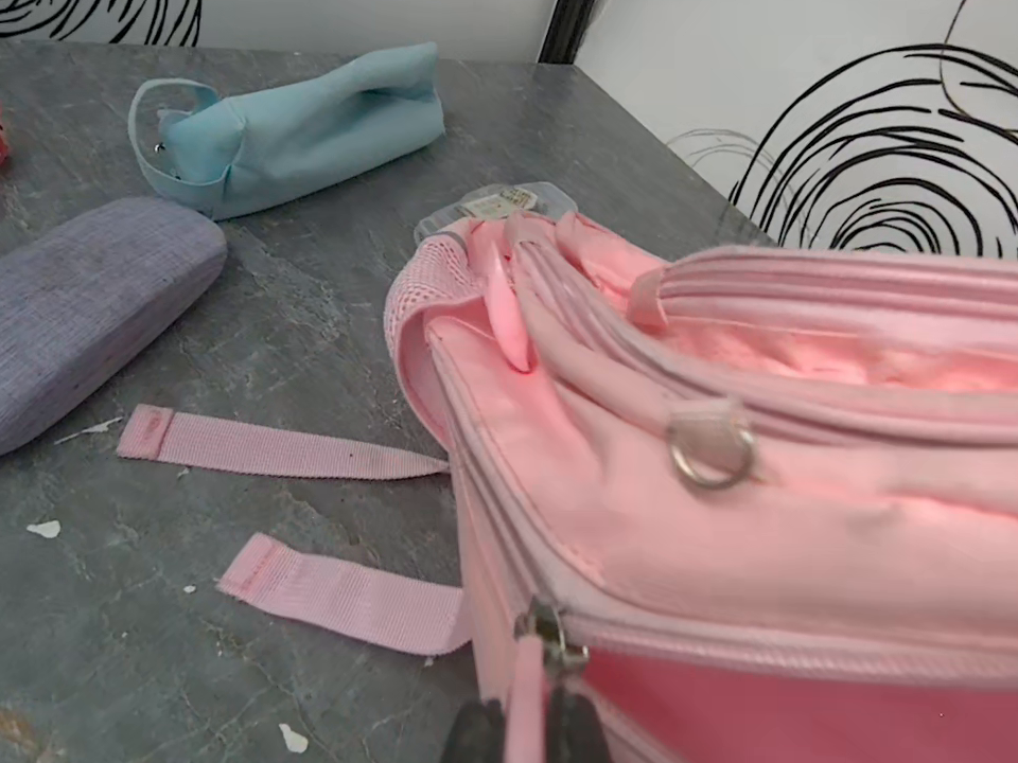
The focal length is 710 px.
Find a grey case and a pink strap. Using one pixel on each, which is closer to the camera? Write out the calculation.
Grey case: pixel (0, 355), depth ≈ 26.4 cm
Pink strap: pixel (170, 435), depth ≈ 30.4 cm
Comparison: 26.4 < 30.4
Closer: grey case
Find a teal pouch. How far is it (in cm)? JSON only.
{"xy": [247, 153], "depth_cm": 37.5}
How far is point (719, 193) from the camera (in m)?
0.73
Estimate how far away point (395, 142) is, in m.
0.50
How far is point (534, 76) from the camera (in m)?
0.73
